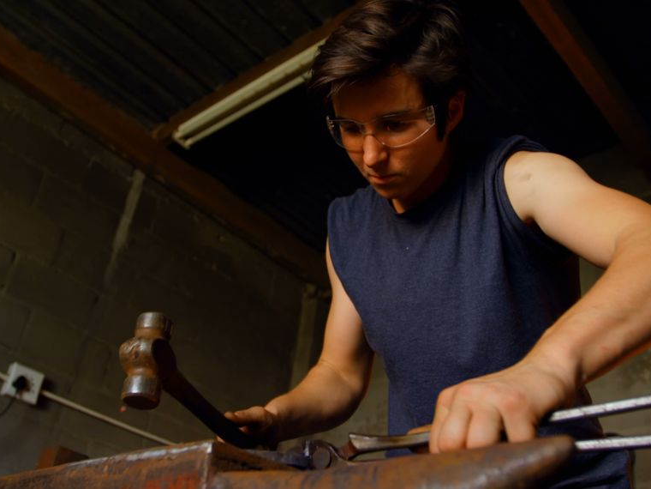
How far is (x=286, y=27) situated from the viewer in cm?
323

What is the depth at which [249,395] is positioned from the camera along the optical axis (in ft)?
13.3

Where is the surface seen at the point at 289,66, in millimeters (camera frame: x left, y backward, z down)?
(163, -3237, -796)

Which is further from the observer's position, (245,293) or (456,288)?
(245,293)

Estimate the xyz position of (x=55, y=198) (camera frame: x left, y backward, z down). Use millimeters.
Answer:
(1284, -3403, -218)

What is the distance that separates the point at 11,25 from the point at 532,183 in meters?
2.98

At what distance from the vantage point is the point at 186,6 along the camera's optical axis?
3.15 m

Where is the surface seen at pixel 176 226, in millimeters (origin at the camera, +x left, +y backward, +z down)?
(829, -3989, -97)

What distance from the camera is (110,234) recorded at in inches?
142

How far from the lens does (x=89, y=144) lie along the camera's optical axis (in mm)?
3679

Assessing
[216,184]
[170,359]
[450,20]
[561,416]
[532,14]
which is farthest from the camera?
[216,184]

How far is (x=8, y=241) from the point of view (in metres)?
3.13

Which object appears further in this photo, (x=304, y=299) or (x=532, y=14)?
(x=304, y=299)

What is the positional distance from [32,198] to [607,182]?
9.28 ft

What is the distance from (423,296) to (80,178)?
2737mm

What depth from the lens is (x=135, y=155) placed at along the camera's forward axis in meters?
3.79

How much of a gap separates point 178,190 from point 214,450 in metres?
3.40

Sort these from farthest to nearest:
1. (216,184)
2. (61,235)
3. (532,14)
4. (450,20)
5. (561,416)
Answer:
(216,184)
(61,235)
(532,14)
(450,20)
(561,416)

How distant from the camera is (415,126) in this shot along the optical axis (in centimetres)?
126

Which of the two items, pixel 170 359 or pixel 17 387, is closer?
pixel 170 359

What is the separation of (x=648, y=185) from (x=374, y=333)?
8.99 feet

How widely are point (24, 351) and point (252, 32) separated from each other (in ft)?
5.63

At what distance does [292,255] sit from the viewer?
4.53 meters
